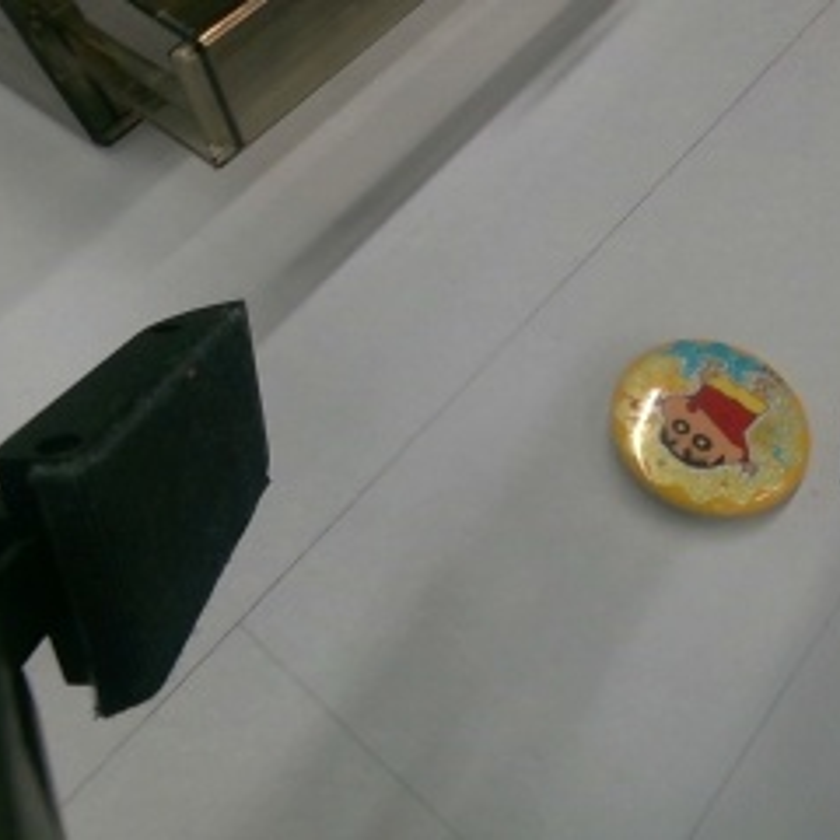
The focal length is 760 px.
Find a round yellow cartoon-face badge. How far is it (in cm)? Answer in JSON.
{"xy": [705, 411], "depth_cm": 16.6}
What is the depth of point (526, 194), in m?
0.202
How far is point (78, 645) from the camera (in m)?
0.073
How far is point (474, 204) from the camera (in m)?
0.201
